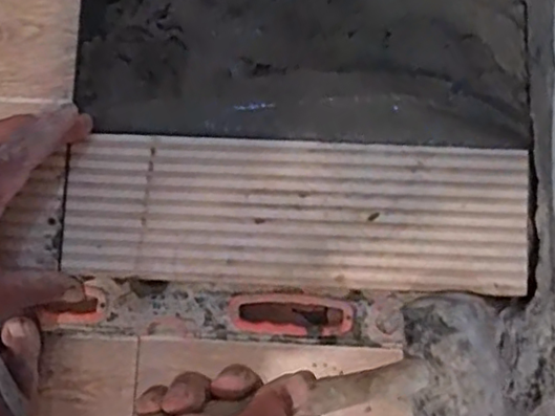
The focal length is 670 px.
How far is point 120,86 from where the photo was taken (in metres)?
0.490

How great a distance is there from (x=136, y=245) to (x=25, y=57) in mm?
160

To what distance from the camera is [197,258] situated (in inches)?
18.30

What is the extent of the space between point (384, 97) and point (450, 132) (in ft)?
0.172

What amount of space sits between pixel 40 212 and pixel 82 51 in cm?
12.1

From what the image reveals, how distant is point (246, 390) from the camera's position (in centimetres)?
35.4

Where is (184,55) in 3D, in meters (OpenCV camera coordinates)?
(-0.069, -0.113, 0.493)

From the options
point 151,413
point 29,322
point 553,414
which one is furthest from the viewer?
point 29,322

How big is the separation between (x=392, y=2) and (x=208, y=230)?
0.700 ft

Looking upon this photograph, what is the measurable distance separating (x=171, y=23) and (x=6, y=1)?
0.386 feet

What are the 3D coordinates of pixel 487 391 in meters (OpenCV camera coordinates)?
(0.132, 0.115, 0.415)

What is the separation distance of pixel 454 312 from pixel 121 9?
32.3cm

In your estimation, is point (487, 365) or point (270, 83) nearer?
point (487, 365)

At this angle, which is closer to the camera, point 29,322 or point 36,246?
point 36,246

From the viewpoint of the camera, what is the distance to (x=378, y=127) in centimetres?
46.5

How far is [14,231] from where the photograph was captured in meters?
0.471

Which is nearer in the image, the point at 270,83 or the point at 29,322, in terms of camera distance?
the point at 270,83

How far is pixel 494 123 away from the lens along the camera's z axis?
0.468 m

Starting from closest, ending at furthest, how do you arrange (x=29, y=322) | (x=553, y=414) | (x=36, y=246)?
(x=553, y=414), (x=36, y=246), (x=29, y=322)

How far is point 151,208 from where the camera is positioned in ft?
1.540

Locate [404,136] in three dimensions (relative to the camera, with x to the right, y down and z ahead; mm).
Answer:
(88, -50, 462)

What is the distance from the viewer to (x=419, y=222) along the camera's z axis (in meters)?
0.457

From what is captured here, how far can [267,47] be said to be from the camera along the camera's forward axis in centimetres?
48.7
